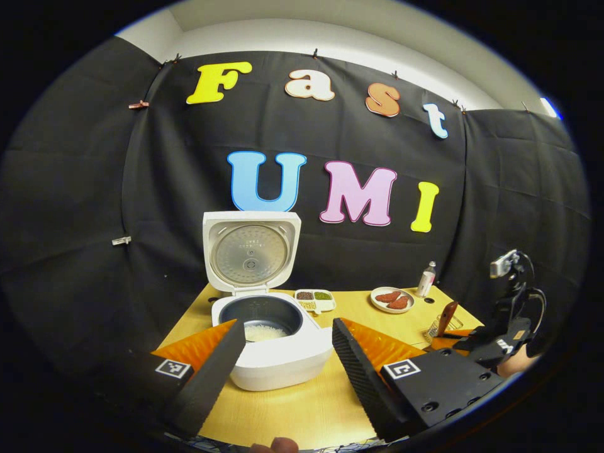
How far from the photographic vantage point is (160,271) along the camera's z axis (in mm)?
770

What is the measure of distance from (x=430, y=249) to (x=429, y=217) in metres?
0.218

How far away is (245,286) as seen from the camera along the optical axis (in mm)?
514

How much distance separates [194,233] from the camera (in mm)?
791

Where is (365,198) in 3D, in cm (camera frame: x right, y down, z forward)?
(29.0, -14.5, 88.2)

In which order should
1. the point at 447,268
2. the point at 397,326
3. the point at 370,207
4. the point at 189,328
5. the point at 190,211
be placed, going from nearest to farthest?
the point at 189,328
the point at 397,326
the point at 190,211
the point at 370,207
the point at 447,268

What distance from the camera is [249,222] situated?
0.445m

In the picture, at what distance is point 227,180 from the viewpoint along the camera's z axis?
771mm

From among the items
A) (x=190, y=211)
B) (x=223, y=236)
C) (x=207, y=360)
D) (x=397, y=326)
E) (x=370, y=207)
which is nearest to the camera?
(x=207, y=360)

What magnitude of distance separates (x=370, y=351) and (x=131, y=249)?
101.3 centimetres

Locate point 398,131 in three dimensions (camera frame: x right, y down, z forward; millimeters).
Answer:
(507, -554, 843)

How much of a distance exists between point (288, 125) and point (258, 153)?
7.59 inches

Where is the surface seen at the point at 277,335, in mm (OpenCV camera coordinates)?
(-62, 340, 476)

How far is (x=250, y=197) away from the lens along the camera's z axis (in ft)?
2.609

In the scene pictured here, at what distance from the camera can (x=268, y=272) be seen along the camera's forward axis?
533 mm

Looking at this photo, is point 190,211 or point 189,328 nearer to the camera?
point 189,328

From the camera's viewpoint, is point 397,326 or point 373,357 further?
point 397,326

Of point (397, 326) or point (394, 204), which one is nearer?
point (397, 326)

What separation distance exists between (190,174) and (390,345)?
0.896 metres

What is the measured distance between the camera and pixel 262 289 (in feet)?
1.764

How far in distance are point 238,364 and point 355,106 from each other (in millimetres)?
1122

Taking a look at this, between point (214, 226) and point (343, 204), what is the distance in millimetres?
603

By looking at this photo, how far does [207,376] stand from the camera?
62mm
